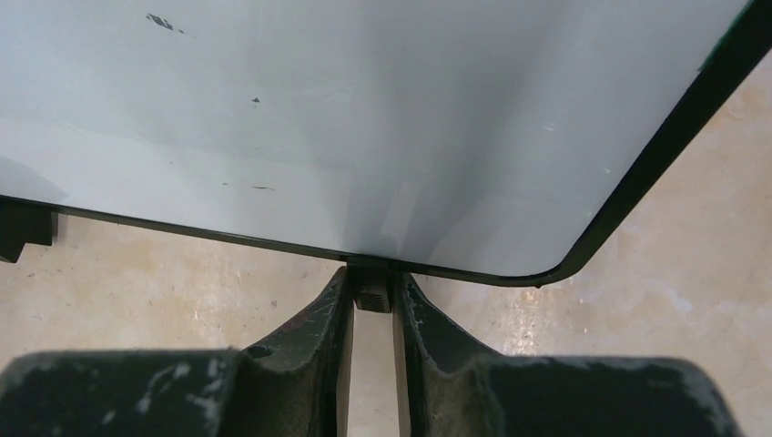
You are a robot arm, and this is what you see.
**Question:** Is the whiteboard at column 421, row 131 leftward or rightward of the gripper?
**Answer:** right

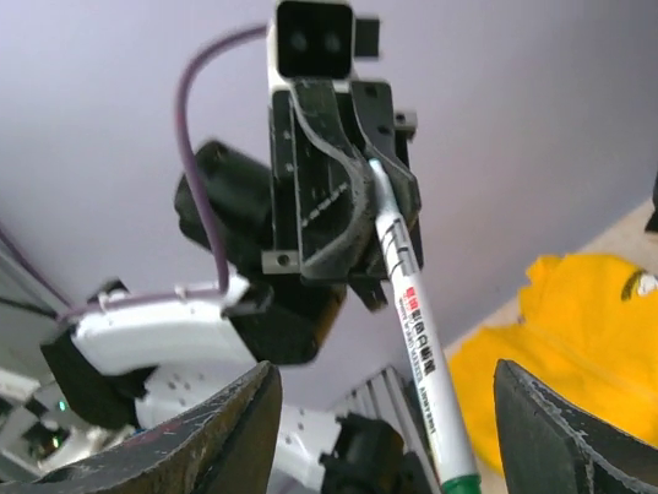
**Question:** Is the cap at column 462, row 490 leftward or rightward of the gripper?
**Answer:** right

